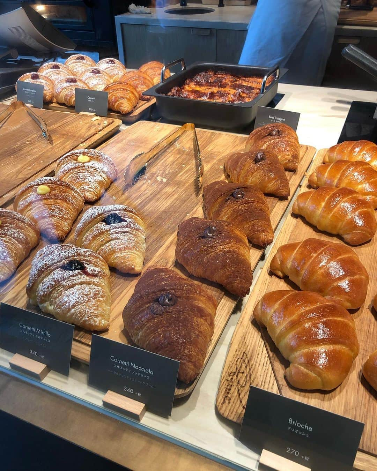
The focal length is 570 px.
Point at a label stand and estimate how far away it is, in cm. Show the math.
Location: (124, 405)
Edge pixels: (103, 396), (144, 413)
Size in pixels = sqrt((144 - 103)^2 + (413 - 396)^2) = 44 px
Physical size: about 4.6 cm
Depth = focal length * physical size / size in pixels = 570 * 4.6 / 44 = 59.6 cm
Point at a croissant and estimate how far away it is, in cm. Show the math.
Location: (172, 318)
Edge pixels: (145, 271), (200, 369)
Size in pixels = sqrt((200 - 145)^2 + (369 - 271)^2) = 112 px
Physical size: about 12.6 cm
Depth = focal length * physical size / size in pixels = 570 * 12.6 / 112 = 64.1 cm
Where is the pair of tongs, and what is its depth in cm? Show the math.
Location: (157, 149)
Edge pixels: (124, 171), (198, 143)
Size in pixels = sqrt((198 - 124)^2 + (171 - 143)^2) = 79 px
Physical size: about 14.1 cm
Depth = focal length * physical size / size in pixels = 570 * 14.1 / 79 = 101.7 cm
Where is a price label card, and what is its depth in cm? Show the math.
Location: (133, 374)
Edge pixels: (91, 352), (174, 394)
Size in pixels = sqrt((174 - 91)^2 + (394 - 352)^2) = 93 px
Physical size: about 9.7 cm
Depth = focal length * physical size / size in pixels = 570 * 9.7 / 93 = 59.5 cm
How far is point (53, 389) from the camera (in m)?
0.637
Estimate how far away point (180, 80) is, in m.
1.271
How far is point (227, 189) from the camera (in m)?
0.858
